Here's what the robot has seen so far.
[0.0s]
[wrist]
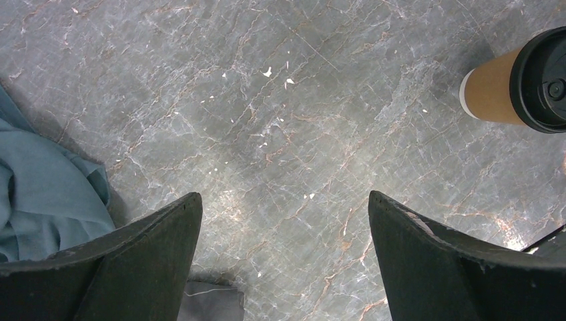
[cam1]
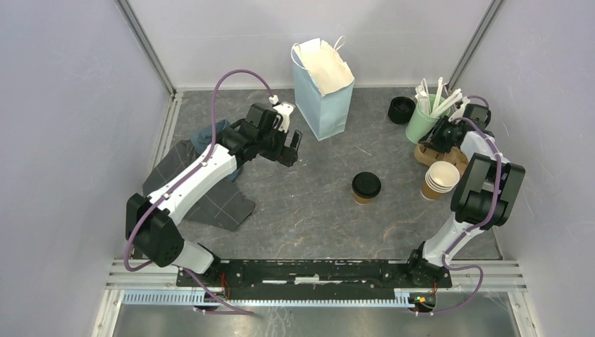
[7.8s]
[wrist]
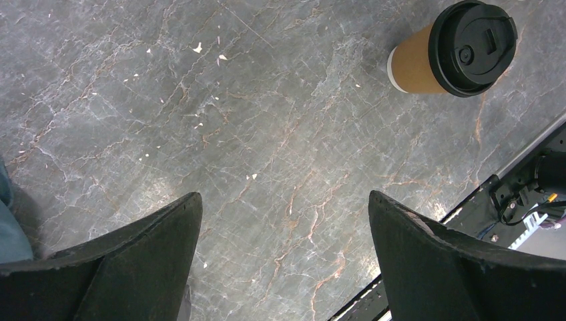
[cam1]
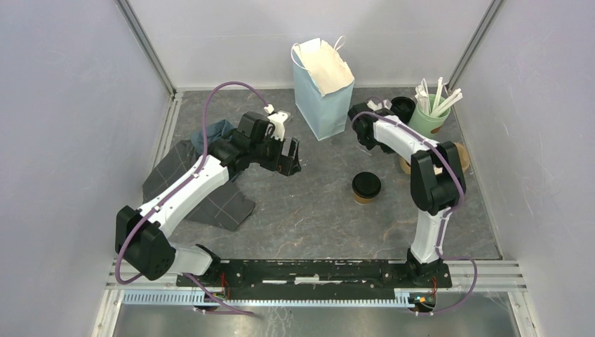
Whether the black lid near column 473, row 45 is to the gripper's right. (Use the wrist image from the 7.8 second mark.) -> yes
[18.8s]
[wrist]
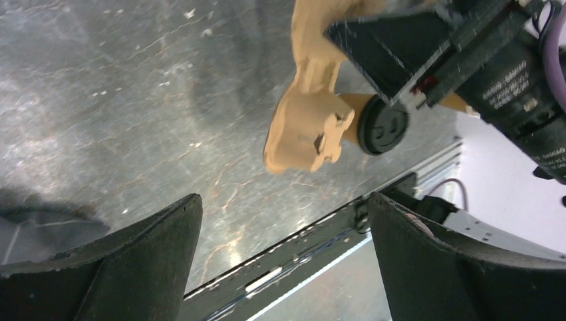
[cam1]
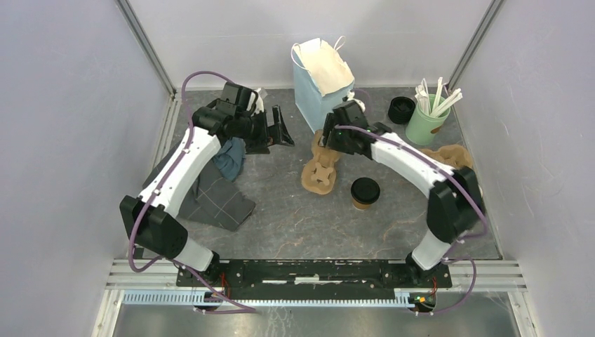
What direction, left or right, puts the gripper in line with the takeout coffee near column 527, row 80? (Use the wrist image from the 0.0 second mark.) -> right
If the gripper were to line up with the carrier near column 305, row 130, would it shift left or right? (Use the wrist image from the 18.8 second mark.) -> right
